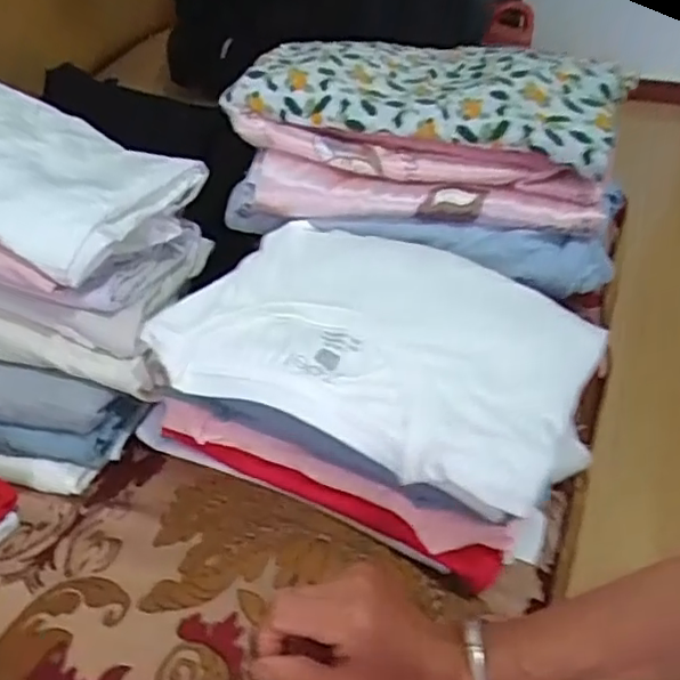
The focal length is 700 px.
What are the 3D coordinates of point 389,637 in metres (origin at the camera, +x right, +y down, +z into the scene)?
(0.027, 0.160, 0.379)

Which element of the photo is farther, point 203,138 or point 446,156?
point 203,138

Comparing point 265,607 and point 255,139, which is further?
point 255,139

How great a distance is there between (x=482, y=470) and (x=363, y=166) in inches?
11.58

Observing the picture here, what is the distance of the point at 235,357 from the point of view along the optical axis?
1.545 ft

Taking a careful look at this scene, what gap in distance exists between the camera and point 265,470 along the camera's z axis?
1.633 ft

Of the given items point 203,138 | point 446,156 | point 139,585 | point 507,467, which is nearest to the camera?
point 507,467

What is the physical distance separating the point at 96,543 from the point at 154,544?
0.043 m

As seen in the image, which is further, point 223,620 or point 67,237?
point 67,237

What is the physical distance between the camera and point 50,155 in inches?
22.49

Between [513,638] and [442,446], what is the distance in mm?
115

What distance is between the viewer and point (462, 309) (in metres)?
0.495

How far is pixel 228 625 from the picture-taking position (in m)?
0.419

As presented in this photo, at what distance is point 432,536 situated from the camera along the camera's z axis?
0.443 m

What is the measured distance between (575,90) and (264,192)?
0.887 ft

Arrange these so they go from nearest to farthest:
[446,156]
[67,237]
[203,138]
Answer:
1. [67,237]
2. [446,156]
3. [203,138]

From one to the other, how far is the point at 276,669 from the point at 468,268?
30.5cm

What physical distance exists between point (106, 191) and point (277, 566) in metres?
0.302

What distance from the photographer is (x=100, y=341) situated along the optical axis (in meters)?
0.547

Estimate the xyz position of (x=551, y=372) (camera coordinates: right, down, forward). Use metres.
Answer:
(0.139, 0.021, 0.463)

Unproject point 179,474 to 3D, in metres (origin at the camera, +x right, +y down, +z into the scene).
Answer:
(-0.120, 0.100, 0.526)

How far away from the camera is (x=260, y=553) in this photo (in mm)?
456

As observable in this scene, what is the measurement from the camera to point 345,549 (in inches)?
18.27
